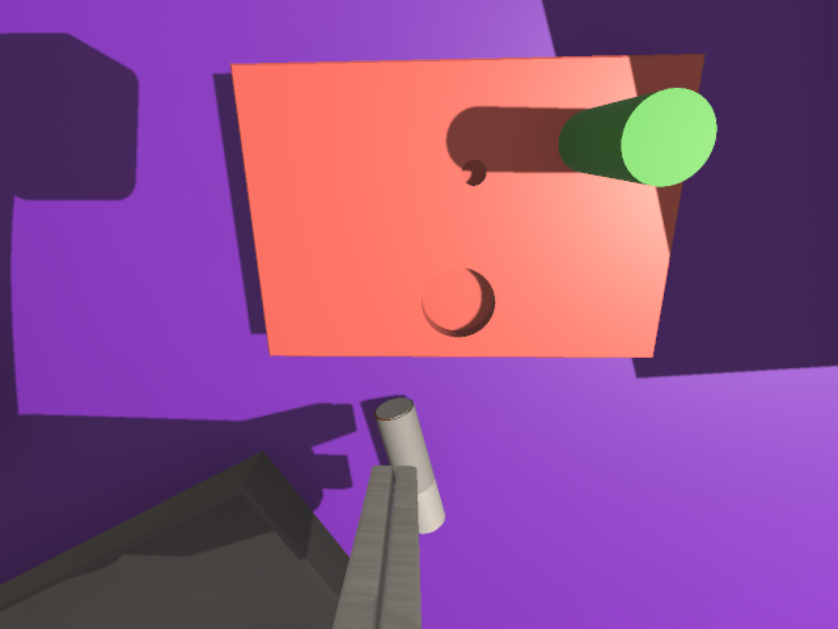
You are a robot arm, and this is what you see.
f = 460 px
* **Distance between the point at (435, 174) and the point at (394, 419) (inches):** 3.1
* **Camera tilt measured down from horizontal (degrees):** 70
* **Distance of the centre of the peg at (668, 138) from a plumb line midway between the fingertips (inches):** 4.1
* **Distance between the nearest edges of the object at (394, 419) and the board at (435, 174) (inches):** 0.9
